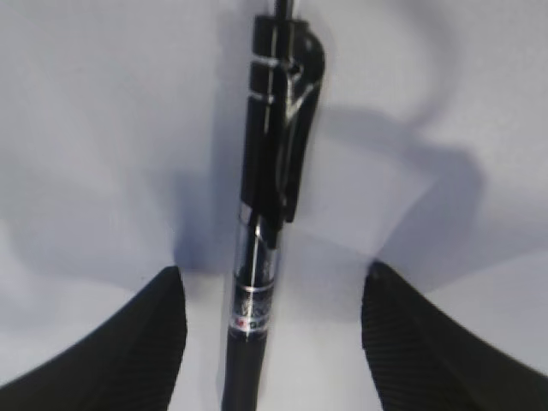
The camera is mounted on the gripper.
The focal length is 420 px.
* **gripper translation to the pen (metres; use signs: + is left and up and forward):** (-0.003, 0.061, -0.013)
